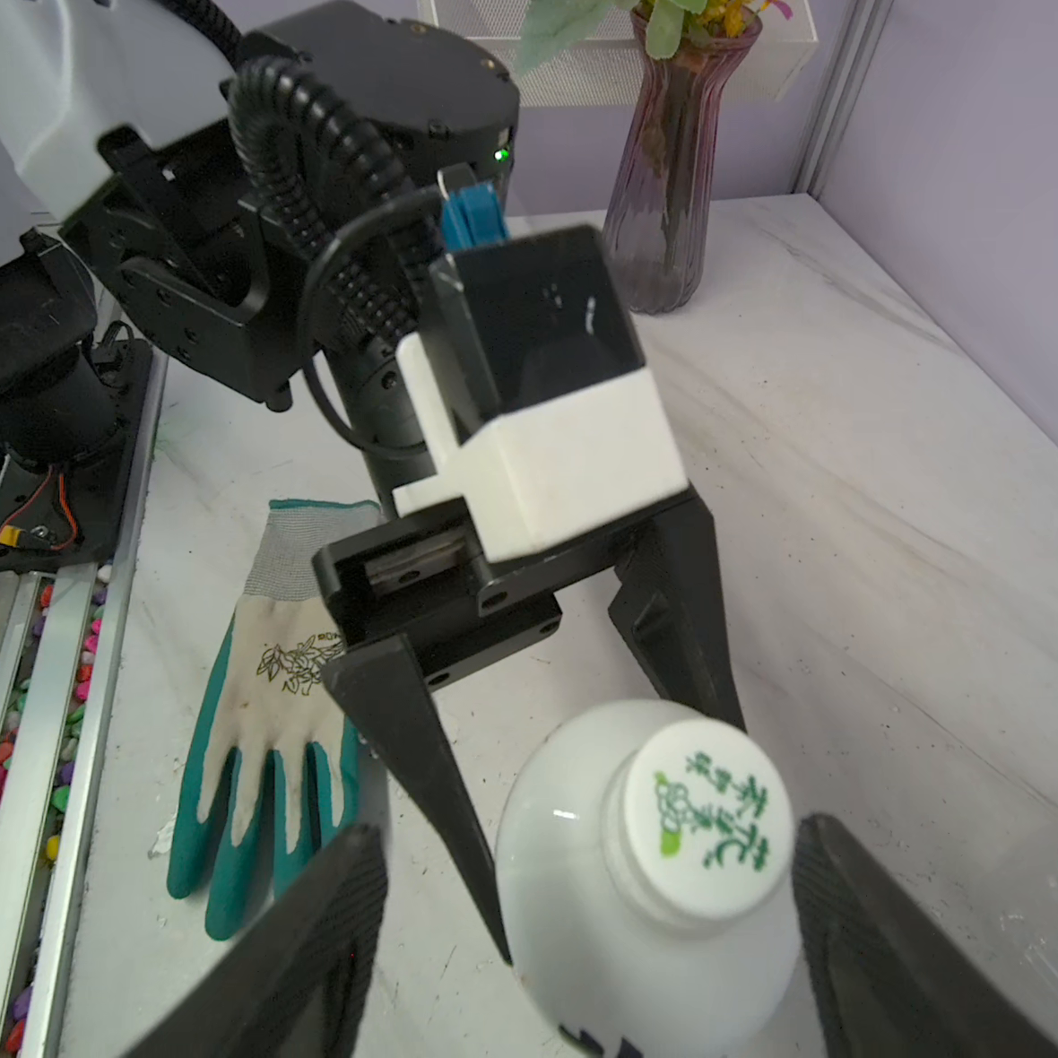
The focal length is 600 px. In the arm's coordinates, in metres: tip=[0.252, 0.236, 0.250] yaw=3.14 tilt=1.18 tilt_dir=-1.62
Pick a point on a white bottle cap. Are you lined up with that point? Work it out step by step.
White bottle cap: pixel (705, 831)
Going straight down, the gripper lands at: (567, 901)
Gap right in the picture: about 0.019 m
Gap up in the picture: about 0.003 m
Picture right, in the arm's axes = (cos(yaw), sin(yaw)) = (cos(3.14), sin(3.14)) = (-1.000, 0.002)
Picture up, in the arm's axes = (-sin(yaw), cos(yaw)) = (-0.002, -1.000)
Move = gap right * picture right + gap up * picture up = 0.019 * (-1.000, 0.002) + 0.003 * (-0.002, -1.000) = (-0.019, -0.003) m
Goal = tip + move = (0.252, 0.236) + (-0.019, -0.003) = (0.233, 0.233) m
Distance to move = sqrt((-0.019)^2 + (-0.003)^2) = 0.019 m
Lined up (within 0.02 m)? 0.019 < 0.02, so yes
